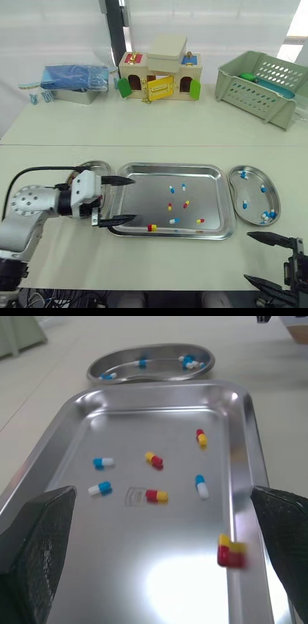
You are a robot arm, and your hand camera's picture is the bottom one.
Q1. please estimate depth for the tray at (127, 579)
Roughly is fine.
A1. 18 centimetres

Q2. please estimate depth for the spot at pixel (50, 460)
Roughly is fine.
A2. 25 centimetres

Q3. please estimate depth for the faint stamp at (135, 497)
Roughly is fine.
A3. 23 centimetres

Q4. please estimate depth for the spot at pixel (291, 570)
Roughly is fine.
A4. 8 centimetres

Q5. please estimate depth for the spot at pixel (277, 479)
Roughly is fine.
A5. 22 centimetres

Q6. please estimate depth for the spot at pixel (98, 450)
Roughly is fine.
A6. 27 centimetres

